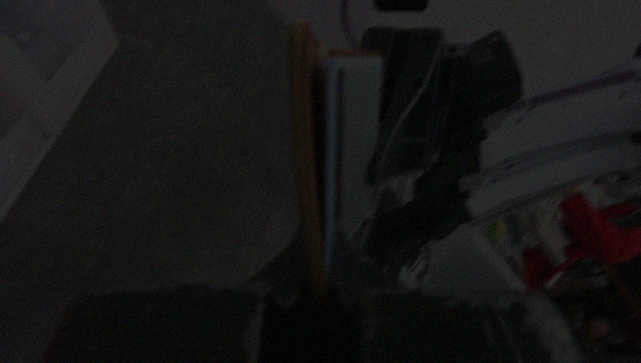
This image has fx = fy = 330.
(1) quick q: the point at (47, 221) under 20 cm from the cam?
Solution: no
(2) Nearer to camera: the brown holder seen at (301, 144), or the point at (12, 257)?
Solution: brown holder seen at (301, 144)
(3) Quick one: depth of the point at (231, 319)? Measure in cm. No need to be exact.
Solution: 3
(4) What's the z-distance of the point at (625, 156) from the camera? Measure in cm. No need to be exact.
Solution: 36
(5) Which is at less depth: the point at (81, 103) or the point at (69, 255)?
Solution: point at (69, 255)
